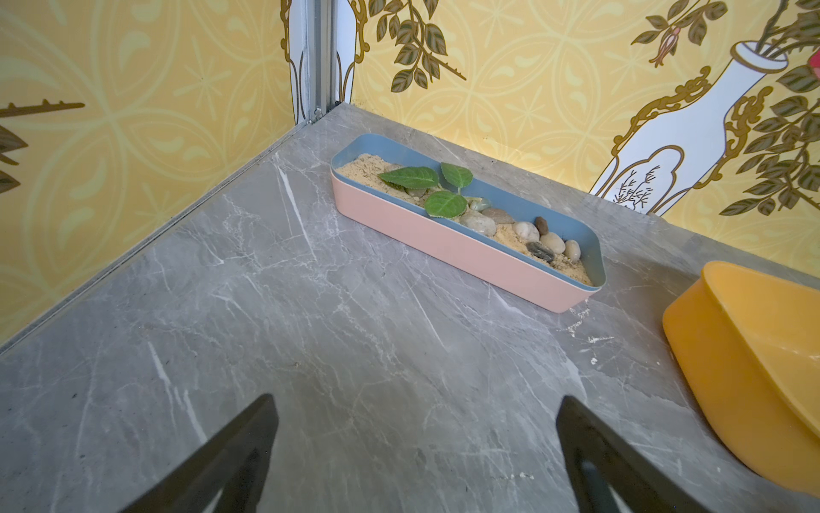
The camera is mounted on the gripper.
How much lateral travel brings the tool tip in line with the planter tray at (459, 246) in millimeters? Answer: right by 42 millimeters
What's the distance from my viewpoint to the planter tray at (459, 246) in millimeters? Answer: 255 millimeters
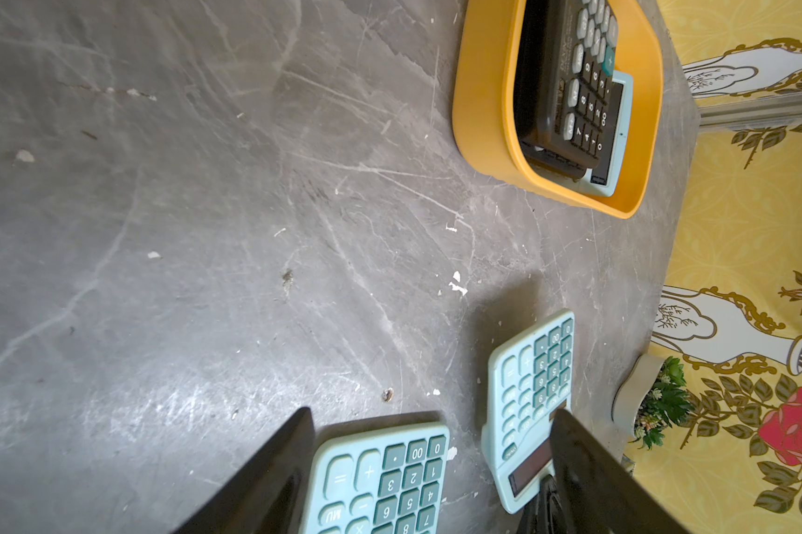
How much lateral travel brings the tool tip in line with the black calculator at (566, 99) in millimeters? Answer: right by 95 millimeters
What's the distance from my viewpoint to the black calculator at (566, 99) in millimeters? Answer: 215 millimeters
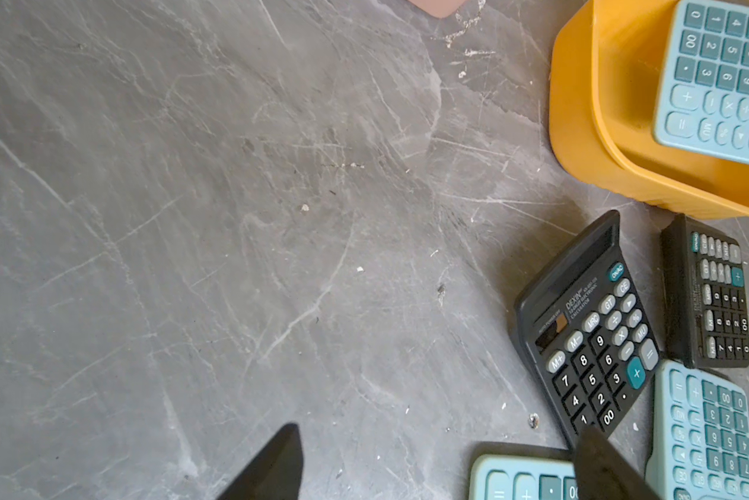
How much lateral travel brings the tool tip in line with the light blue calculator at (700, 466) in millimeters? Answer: right by 220 millimeters
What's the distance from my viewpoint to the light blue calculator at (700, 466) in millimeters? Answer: 328 millimeters
